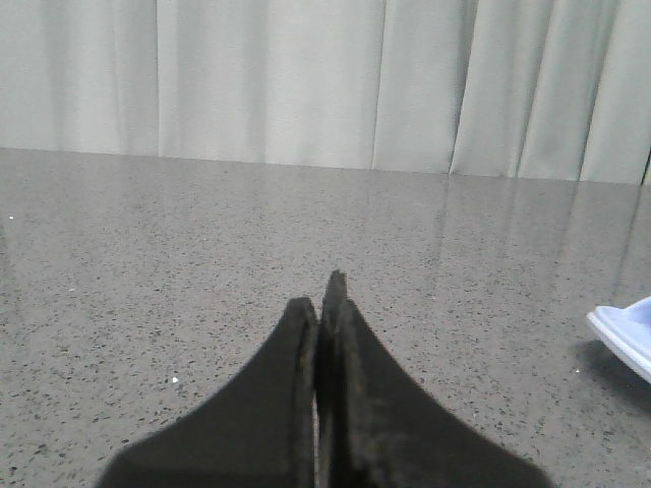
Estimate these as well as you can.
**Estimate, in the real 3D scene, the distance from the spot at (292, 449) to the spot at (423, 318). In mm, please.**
Around 288 millimeters, point to point.

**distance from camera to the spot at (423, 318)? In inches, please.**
13.3 inches.

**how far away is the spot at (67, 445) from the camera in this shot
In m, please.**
That's 0.217 meters.

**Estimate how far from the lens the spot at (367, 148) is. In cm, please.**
It's roughly 75.7 centimeters from the lens.

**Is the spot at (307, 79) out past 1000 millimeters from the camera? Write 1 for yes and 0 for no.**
0

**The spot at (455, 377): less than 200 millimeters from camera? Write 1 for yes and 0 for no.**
0

